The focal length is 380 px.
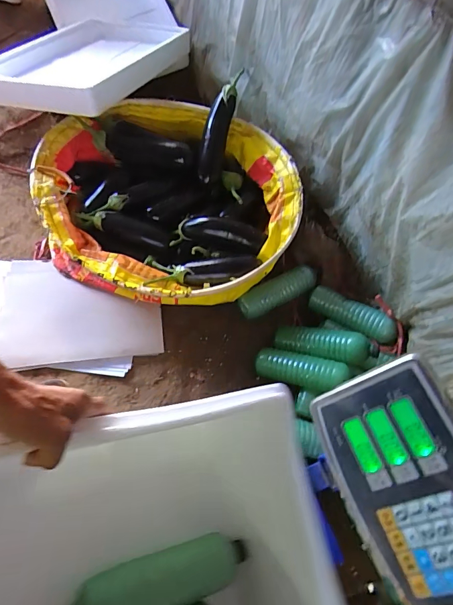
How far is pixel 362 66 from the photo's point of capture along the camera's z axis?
2.355 feet

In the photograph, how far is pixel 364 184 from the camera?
2.686 ft

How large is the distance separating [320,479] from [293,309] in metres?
0.413

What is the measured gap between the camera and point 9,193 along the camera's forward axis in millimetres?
1052

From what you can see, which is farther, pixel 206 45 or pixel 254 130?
pixel 206 45

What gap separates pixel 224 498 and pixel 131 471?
0.151 metres

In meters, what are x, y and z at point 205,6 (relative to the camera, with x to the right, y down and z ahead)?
(-0.060, -0.841, 1.073)

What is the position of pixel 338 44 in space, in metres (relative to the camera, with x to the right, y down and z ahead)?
(0.221, -0.510, 0.747)

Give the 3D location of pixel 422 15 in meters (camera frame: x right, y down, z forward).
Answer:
(0.299, -0.438, 0.577)

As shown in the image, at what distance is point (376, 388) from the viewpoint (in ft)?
1.389

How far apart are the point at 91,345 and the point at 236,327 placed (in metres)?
0.358

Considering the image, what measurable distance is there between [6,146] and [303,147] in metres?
0.834

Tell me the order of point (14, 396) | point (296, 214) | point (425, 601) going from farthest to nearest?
point (296, 214) → point (425, 601) → point (14, 396)

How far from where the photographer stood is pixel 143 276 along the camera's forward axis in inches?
34.10

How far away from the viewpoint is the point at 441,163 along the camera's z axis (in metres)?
0.636

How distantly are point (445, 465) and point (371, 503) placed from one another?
3.61 inches

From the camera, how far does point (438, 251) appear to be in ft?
2.233

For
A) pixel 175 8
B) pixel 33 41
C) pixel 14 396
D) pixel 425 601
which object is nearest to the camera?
pixel 14 396

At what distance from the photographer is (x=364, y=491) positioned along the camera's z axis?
42.0cm

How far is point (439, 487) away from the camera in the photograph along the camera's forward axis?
37.7 centimetres

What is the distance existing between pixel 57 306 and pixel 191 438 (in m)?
0.517

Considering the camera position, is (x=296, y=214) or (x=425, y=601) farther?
(x=296, y=214)

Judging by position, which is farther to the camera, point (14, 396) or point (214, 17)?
point (214, 17)
